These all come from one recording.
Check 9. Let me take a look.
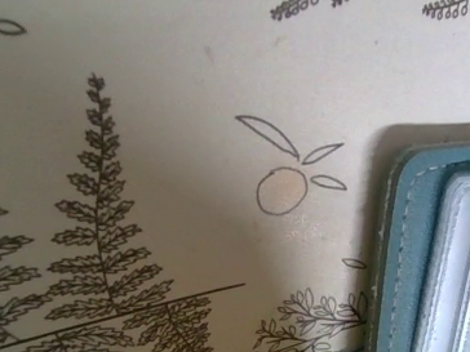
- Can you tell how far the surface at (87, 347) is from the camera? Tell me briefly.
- Depth: 7.3 centimeters.
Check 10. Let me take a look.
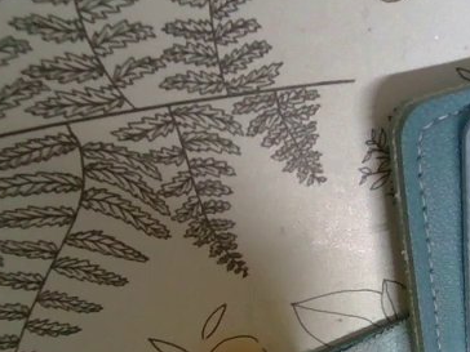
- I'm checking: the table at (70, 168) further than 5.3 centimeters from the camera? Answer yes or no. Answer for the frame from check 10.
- Yes.
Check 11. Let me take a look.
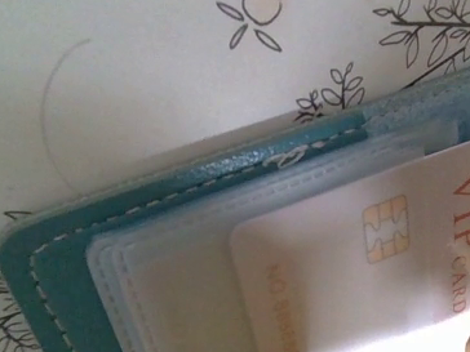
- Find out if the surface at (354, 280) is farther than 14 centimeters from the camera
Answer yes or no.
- No.
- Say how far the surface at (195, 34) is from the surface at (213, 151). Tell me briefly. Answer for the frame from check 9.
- Roughly 1.6 centimeters.
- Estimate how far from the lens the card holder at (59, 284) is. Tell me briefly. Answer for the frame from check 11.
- Maybe 7.3 centimeters.
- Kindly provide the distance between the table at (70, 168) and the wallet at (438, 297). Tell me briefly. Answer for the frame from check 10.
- Approximately 6.3 centimeters.
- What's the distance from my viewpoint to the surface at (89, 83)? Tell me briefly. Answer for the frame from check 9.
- Depth: 6.3 centimeters.
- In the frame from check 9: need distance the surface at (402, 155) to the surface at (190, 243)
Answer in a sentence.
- It comes to 3.8 centimeters.
